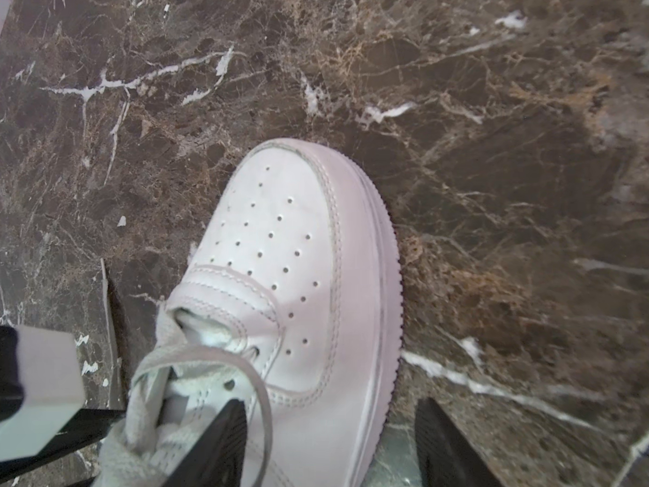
Q: Up or down from the gripper's aim in the wrist cam: how far to the sole near column 388, row 295?
A: 0.004 metres up
Q: how much do we shift the wrist sideways to center the fingers on the sole near column 388, row 295
A. 0.027 metres to the left
B. 0.027 metres to the right
A: B
Q: How much farther forward along the tool axis is the sole near column 388, row 295 than the fingertips?
A. 0.106 metres
B. 0.011 metres
C. 0.023 metres
D. 0.050 metres
A: D
